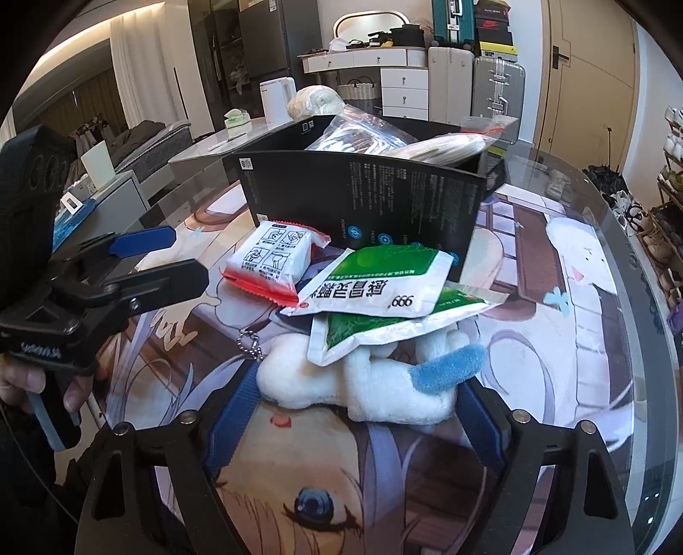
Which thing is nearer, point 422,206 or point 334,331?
point 334,331

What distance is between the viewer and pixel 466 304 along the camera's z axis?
97 millimetres

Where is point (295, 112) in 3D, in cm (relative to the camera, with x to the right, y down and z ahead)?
(-12.2, -37.8, 43.5)

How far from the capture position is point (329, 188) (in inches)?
6.01

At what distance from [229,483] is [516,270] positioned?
0.222m

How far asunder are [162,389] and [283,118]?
1.255 metres

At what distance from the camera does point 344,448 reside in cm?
10.3

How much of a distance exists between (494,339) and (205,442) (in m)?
0.145

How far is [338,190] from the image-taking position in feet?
0.496

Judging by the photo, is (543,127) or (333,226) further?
(543,127)

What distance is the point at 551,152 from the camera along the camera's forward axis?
4.928 feet

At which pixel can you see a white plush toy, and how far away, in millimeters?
(363, 384), 92 millimeters

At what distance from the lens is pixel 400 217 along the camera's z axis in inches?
5.76

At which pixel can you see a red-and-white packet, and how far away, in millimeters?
[273, 261], 150 millimeters

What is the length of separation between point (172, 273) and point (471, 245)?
195 millimetres

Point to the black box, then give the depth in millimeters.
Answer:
(363,205), 152 millimeters

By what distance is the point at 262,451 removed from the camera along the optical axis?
0.102m

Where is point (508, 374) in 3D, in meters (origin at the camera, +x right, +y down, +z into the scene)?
(0.082, 0.042, 0.118)

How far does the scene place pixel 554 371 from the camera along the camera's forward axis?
0.371ft

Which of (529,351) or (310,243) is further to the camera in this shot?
(310,243)
